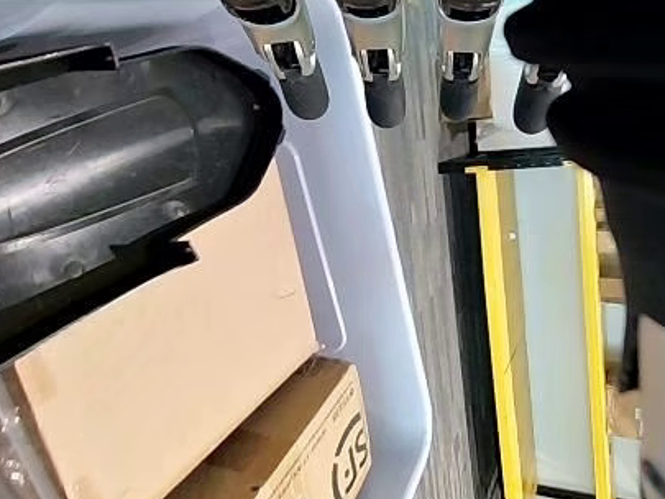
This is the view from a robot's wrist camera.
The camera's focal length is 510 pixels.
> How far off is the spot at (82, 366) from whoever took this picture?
about 11.8 inches
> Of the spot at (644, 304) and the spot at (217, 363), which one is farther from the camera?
the spot at (217, 363)
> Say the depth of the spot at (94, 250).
about 11.4 inches
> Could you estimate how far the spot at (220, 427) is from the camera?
about 15.4 inches
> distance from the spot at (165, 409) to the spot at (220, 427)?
about 2.2 inches
